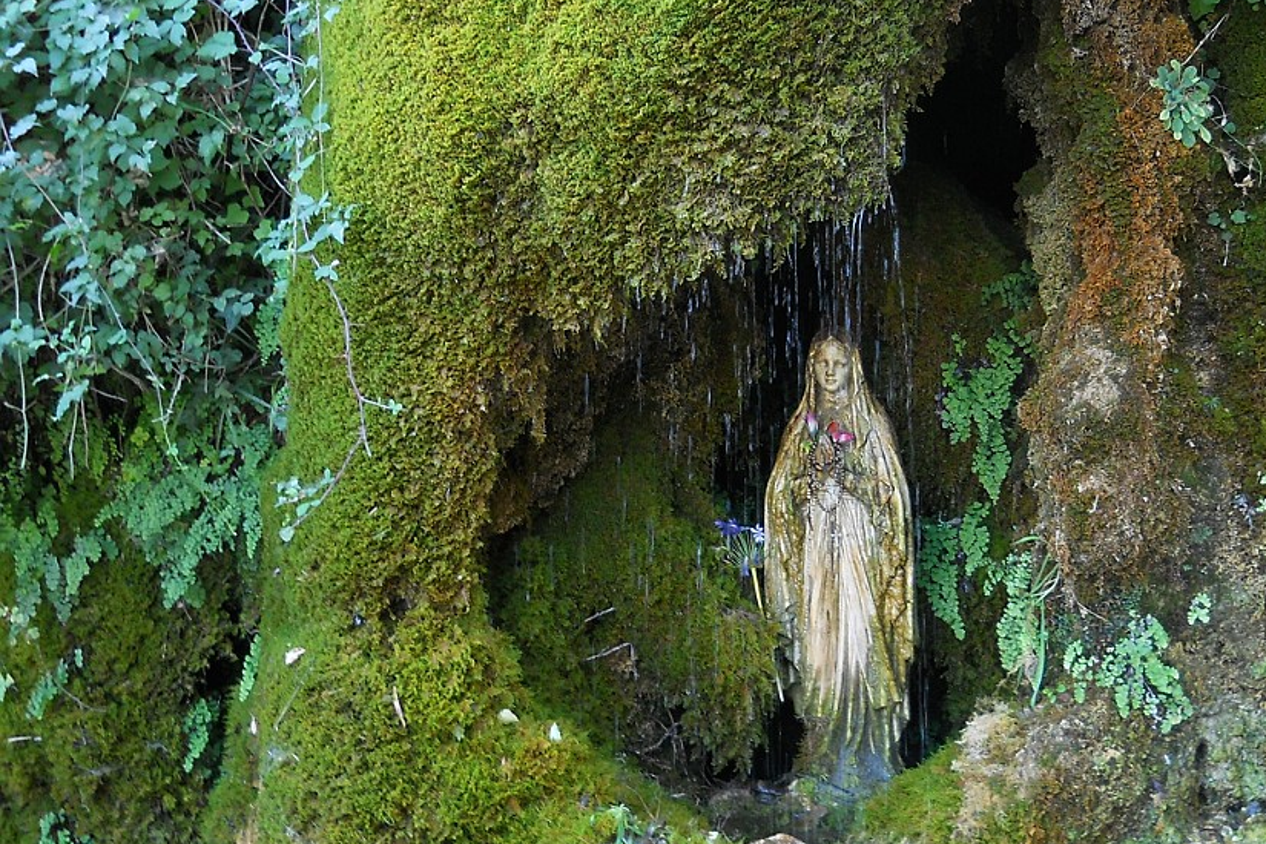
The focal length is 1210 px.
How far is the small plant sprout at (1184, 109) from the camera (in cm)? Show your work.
Endpoints: (1174, 59), (1198, 145)
Real size ≈ 28.3 cm
Size in pixels = √((1198 - 1174)² + (145 - 59)²) = 89 px
Depth = focal length · real size / size in pixels = 1210 · 28.3 / 89 = 384.8 cm
